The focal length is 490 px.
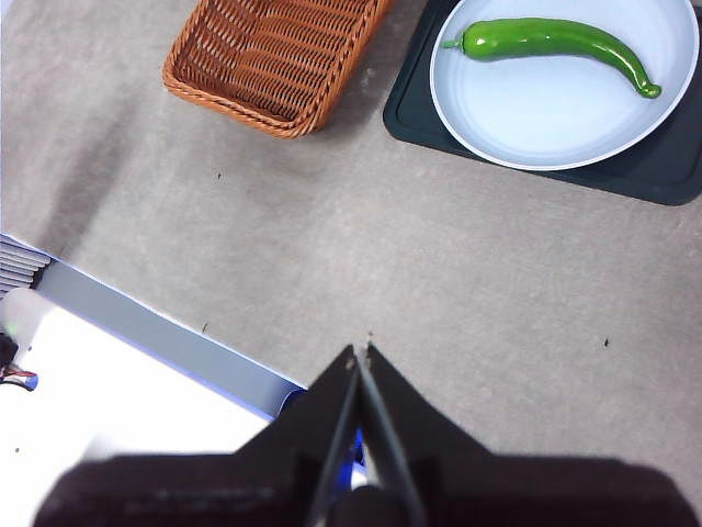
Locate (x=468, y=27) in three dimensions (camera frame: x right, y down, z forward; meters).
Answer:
(0.093, -0.199, 0.422)

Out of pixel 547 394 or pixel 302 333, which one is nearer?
pixel 547 394

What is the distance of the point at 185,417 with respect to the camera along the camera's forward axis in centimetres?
45.8

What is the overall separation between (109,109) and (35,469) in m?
0.405

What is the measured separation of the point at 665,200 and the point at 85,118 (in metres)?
0.624

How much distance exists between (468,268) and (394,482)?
0.334 m

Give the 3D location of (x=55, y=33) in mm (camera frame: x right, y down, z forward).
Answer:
(-413, -310, 671)

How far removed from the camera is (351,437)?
10.9 cm

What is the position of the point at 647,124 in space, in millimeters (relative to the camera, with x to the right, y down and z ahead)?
(211, -101, 364)

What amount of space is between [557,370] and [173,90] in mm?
441

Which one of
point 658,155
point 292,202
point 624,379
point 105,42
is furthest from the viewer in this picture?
point 105,42

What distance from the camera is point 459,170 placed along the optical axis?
431 mm

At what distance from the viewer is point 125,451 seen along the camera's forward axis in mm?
469

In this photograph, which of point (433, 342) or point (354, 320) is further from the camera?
point (354, 320)

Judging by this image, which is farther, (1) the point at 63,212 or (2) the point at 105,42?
(2) the point at 105,42

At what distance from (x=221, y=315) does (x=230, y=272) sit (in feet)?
0.139

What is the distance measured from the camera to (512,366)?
0.377 meters

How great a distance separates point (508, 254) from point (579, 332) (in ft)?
0.258

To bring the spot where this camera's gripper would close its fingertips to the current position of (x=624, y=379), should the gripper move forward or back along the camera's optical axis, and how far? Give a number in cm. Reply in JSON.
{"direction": "forward", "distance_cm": 22.8}

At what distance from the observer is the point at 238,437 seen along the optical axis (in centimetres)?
43.8

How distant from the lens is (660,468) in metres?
0.331

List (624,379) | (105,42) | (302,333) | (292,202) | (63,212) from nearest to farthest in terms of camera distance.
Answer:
(624,379) < (302,333) < (292,202) < (63,212) < (105,42)

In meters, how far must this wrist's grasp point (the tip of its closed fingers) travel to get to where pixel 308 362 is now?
0.318

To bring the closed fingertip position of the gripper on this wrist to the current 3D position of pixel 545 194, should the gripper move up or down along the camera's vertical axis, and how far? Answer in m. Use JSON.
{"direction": "up", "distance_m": 0.084}

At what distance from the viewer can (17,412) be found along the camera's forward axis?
0.525 meters

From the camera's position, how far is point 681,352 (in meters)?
0.343

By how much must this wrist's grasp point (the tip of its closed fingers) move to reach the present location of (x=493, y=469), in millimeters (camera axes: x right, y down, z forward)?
(14, -6, -67)
